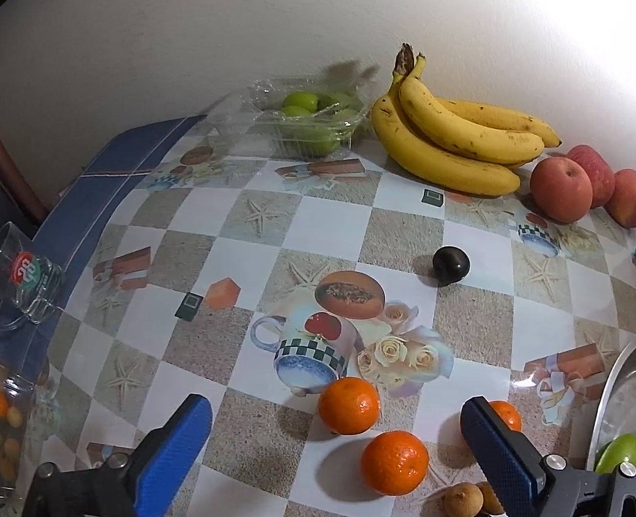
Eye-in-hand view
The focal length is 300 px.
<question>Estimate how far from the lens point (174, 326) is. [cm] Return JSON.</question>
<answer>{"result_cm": 23.0}</answer>
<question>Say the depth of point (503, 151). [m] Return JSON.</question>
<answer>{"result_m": 0.241}</answer>
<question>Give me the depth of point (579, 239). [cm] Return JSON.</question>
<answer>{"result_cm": 23.6}</answer>
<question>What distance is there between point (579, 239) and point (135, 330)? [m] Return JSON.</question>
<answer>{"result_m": 0.459}</answer>
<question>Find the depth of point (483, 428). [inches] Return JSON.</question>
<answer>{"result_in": 3.0}</answer>
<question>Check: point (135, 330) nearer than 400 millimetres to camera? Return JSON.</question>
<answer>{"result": true}</answer>
